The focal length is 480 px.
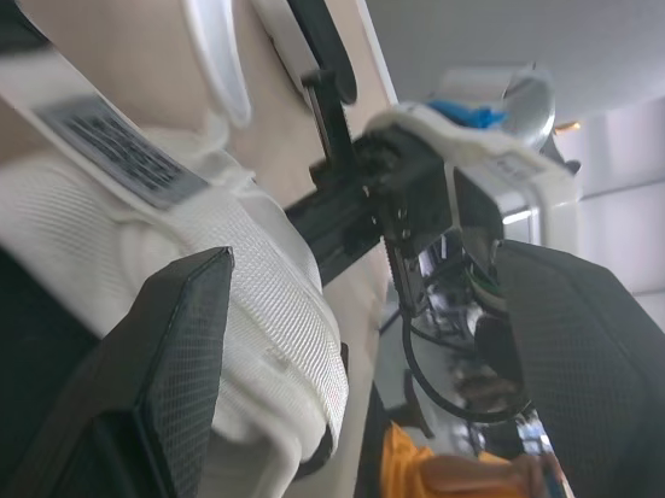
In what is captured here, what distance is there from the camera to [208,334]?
0.09m

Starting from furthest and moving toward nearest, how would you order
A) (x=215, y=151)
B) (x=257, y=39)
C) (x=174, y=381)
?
(x=257, y=39) > (x=215, y=151) > (x=174, y=381)

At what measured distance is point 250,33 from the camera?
0.34 m

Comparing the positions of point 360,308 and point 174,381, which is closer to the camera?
point 174,381

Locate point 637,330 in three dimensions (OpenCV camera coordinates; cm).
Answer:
(4.1, 1.1, 6.4)

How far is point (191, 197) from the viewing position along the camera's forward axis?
5.24 inches

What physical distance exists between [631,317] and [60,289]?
0.377 ft

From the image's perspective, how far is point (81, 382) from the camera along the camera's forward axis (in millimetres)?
61

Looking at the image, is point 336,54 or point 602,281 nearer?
point 602,281

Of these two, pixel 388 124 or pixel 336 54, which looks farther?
pixel 336 54

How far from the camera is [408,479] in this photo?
3.457 feet

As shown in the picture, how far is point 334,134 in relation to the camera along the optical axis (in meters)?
0.21

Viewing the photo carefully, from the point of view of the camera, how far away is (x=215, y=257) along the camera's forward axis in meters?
0.09

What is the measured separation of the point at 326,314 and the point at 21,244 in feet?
0.28

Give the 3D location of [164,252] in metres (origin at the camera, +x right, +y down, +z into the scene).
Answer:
(-0.043, 0.001, 0.123)

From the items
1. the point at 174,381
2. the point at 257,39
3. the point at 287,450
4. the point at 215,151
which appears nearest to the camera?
the point at 174,381

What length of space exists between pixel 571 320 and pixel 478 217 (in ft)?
0.36

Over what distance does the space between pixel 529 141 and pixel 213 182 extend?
178mm

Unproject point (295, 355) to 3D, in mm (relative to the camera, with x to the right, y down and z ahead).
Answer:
(-10, 29, 129)

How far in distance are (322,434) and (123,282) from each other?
6.7 centimetres

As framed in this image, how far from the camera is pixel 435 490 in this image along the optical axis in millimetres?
1028

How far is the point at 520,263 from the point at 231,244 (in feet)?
0.25

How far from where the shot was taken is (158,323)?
0.07 m
